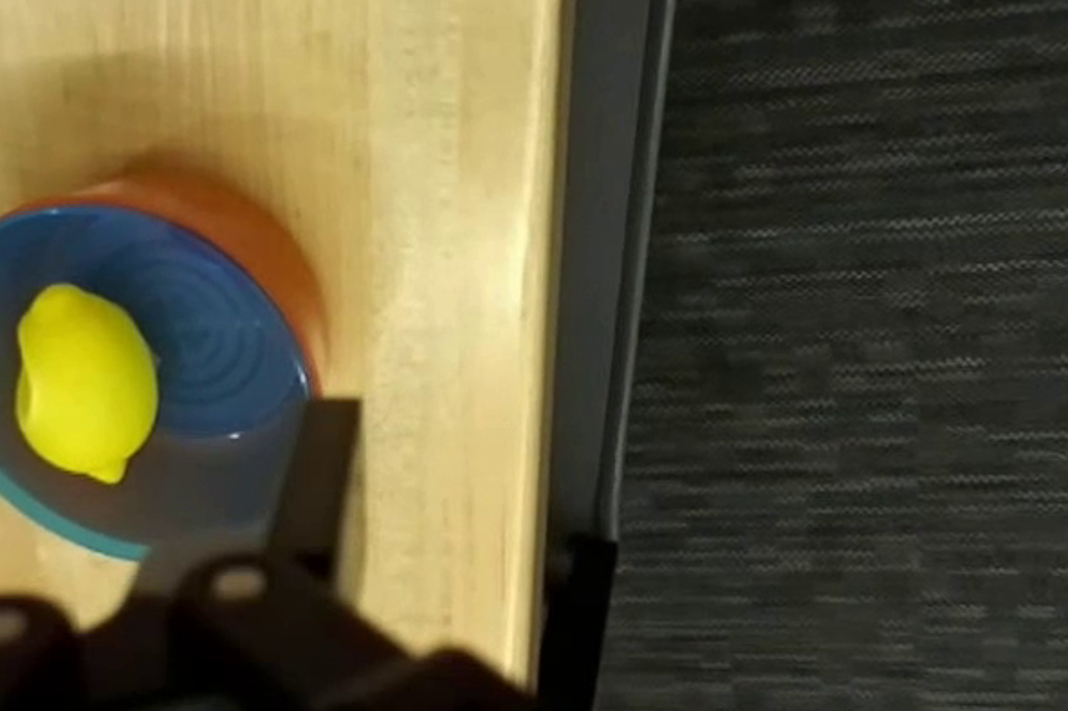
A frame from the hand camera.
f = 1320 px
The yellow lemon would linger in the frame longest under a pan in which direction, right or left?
Left
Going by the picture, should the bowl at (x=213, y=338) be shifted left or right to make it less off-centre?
Right
